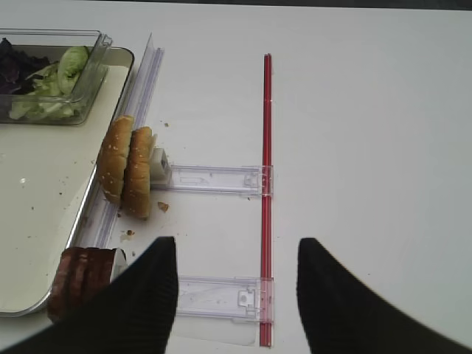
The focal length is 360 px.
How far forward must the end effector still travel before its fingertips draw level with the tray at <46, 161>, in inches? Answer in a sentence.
Counting only the direction the gripper points, the tray at <46, 161> is ahead of the jaw tips by 11.6 inches.
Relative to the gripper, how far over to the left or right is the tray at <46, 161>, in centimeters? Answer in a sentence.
Lining my fingers up with the tray at <46, 161> takes a sideways move of 21.9 centimeters left.
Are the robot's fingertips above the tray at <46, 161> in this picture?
No.
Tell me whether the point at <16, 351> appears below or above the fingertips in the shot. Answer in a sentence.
In the shot, the point at <16, 351> is below the fingertips.
